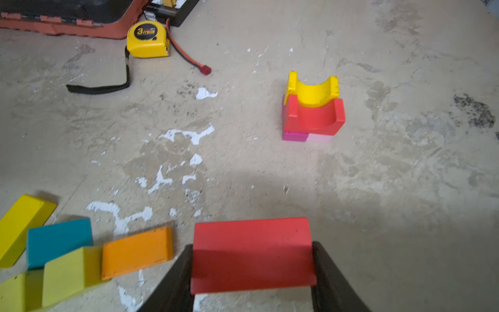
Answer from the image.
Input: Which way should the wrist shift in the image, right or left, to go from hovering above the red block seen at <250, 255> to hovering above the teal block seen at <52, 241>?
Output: left
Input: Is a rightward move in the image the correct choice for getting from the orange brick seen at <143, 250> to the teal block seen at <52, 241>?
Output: no
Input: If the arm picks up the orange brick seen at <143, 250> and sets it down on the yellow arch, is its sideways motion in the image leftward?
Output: no
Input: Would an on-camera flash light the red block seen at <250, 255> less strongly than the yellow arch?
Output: no
